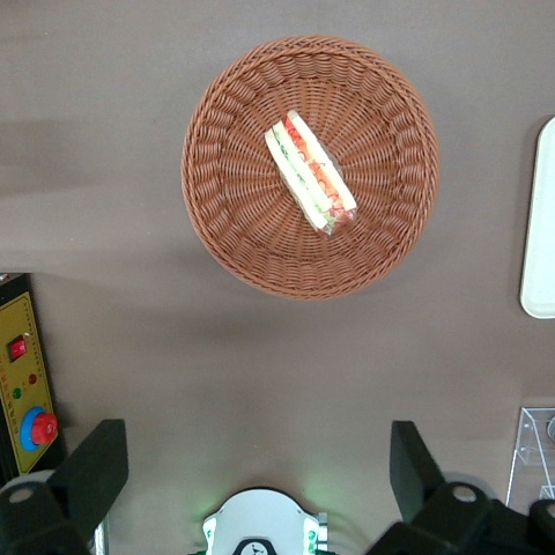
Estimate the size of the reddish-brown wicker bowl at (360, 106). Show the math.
Real size ≈ 29.2 cm
Edges: (309, 36), (309, 298)
Size in the image = 298 - 36 = 262 px
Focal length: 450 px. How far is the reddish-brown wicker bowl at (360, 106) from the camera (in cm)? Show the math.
Depth = focal length × real size / size in the image = 450 × 29.2 / 262 = 50.2 cm
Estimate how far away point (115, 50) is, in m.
0.522
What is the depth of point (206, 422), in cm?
67.9
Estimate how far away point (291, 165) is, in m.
0.486
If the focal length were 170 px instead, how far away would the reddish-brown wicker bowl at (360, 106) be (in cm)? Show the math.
Depth = focal length × real size / size in the image = 170 × 29.2 / 262 = 18.9 cm
